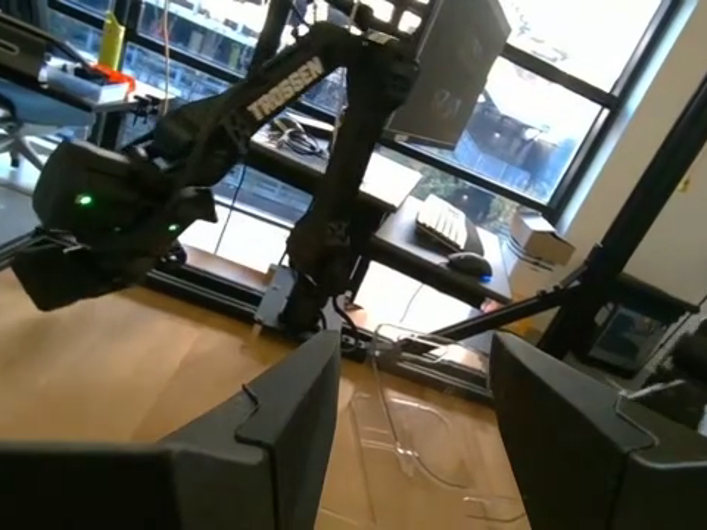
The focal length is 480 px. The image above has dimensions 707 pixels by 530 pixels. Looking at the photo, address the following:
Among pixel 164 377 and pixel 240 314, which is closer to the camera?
pixel 164 377

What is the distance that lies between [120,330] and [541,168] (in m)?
3.517

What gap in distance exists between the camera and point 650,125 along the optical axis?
3042mm

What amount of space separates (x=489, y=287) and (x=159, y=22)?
3029mm

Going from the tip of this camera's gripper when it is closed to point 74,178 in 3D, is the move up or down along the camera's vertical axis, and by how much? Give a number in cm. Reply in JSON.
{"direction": "up", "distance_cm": 9.4}

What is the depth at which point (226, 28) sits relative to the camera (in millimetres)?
3131

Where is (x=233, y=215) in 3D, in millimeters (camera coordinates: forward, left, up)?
(3187, 790, 326)

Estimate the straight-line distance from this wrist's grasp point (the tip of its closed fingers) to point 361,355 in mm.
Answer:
625

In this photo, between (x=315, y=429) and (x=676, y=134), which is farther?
(x=676, y=134)

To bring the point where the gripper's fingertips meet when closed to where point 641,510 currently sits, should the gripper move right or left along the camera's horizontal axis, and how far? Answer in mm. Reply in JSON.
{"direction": "right", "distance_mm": 18}

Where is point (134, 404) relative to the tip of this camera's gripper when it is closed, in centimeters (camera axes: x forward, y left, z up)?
(38.3, 23.8, -12.2)

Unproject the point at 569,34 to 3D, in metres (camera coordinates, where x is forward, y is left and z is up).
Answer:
(3.187, -1.478, 1.577)

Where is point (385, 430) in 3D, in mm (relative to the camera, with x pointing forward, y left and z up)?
(605, -41, -212)

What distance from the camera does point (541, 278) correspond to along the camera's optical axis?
11.066ft

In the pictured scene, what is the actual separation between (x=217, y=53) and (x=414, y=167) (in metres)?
1.548

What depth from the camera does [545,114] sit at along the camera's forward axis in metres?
3.414

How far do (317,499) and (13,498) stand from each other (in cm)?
5.6

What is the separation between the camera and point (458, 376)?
759mm

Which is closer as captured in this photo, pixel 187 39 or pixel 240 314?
pixel 240 314

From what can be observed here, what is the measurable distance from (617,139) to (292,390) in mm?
3626

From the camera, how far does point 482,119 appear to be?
3.432 m

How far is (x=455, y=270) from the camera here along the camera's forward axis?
110.1 cm

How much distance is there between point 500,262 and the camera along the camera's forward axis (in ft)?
4.239

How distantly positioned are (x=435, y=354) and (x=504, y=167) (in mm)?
3073

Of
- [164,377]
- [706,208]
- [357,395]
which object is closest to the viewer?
[164,377]

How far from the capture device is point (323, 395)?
0.273ft

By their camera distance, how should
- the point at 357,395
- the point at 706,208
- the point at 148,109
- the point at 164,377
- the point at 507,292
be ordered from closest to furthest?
the point at 164,377, the point at 357,395, the point at 507,292, the point at 148,109, the point at 706,208
